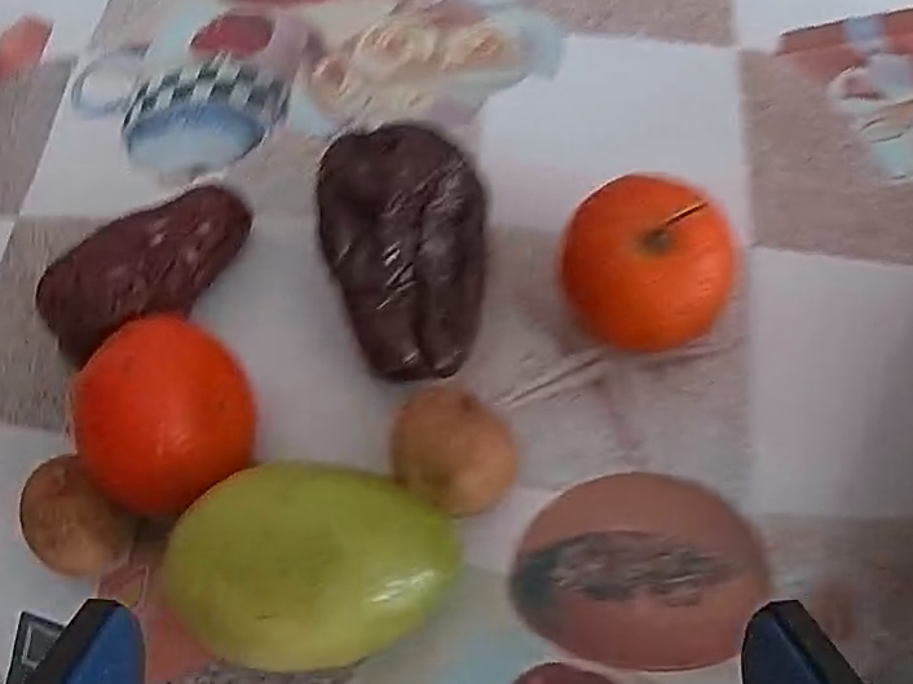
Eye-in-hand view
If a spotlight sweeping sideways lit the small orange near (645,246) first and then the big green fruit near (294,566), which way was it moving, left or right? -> Left
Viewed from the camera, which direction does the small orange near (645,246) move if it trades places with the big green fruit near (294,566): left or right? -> Left
